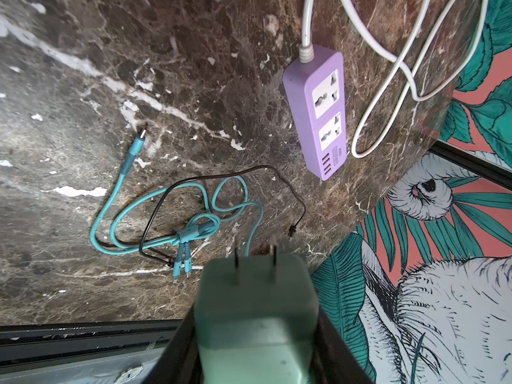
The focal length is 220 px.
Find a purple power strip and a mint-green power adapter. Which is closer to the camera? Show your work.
Purple power strip: pixel (318, 119), depth ≈ 22.7 cm
Mint-green power adapter: pixel (256, 307), depth ≈ 6.7 cm
Depths: 6.7 < 22.7
Closer: mint-green power adapter
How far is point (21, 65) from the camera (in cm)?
11.3
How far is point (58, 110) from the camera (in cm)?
13.1
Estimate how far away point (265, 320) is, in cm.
6.7
